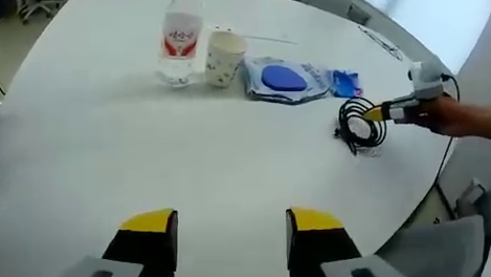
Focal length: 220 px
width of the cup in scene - 5.4 centimeters
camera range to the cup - 33.7 centimeters
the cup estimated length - 9.5 centimeters
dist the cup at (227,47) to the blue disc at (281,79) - 15.3 centimeters
